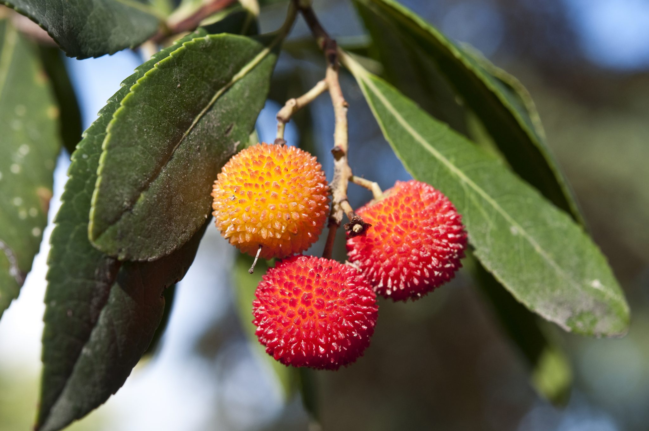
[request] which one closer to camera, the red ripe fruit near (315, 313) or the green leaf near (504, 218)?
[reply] red ripe fruit
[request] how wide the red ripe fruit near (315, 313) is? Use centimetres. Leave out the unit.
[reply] 1.8
